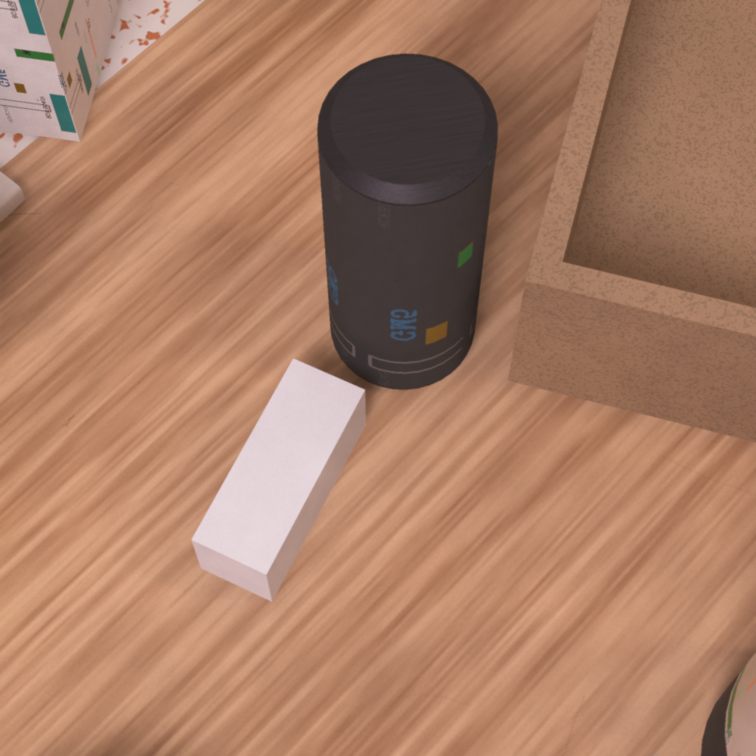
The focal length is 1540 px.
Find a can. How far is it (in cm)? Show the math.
Location: (405, 215)
Endpoints: (323, 221), (487, 221)
Span in the image = 487 - 323 = 164 px
Physical span ≈ 5.1 cm
Depth = focal length · physical span / span in the image = 1540 · 5.1 / 164 = 47.9 cm
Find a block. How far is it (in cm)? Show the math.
Location: (280, 480)
Endpoints: (226, 580), (334, 377)
Span in the image = √((334 - 226)² + (580 - 377)²) = 230 px
Physical span ≈ 7.8 cm
Depth = focal length · physical span / span in the image = 1540 · 7.8 / 230 = 52.2 cm
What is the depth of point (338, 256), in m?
0.49
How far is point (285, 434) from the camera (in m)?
0.52
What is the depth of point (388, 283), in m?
0.48
